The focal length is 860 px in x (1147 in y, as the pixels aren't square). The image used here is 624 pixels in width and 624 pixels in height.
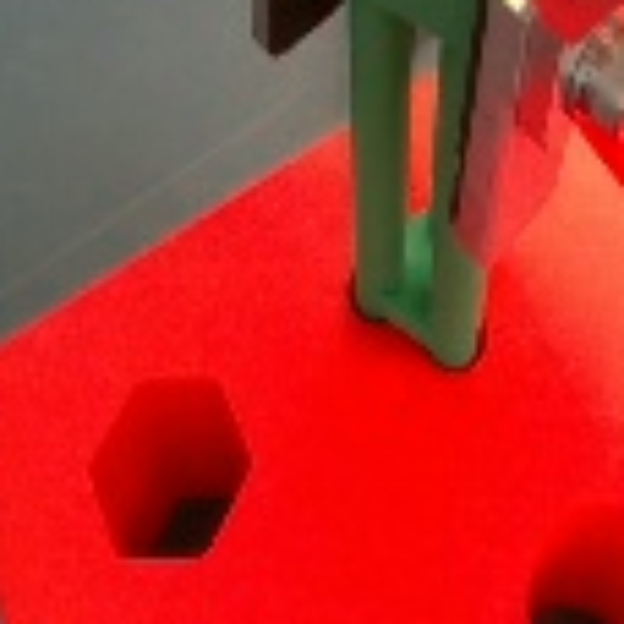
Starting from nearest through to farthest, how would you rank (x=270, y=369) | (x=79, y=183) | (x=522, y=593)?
(x=522, y=593) < (x=270, y=369) < (x=79, y=183)

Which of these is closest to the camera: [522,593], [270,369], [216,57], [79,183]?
[522,593]

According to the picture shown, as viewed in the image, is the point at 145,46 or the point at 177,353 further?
the point at 145,46

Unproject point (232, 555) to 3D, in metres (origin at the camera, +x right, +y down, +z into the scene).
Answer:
(-0.016, 0.038, 0.182)

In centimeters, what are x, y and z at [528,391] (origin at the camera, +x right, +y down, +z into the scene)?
(4.9, 1.3, 19.2)

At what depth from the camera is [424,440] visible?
18.9 cm

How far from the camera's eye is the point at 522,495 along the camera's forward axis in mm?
182

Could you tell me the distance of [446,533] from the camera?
0.18 metres

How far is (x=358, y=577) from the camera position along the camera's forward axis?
0.582ft

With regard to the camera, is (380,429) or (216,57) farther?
(216,57)

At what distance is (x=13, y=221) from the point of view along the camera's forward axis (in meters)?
0.29

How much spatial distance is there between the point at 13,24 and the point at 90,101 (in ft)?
0.16

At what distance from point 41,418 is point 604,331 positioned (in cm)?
13.1

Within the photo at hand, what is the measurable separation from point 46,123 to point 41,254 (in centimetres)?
4.5

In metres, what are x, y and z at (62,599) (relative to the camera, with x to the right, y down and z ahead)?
(-0.051, 0.045, 0.180)

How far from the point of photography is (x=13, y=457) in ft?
0.64

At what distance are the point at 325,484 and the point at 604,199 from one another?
0.09 metres

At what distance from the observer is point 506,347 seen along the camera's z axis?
197mm

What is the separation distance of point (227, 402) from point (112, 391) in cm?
2.7

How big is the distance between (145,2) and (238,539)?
201 mm

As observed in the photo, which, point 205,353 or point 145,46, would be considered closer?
point 205,353

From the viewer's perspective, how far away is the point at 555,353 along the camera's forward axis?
0.20 m

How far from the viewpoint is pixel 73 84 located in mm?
315
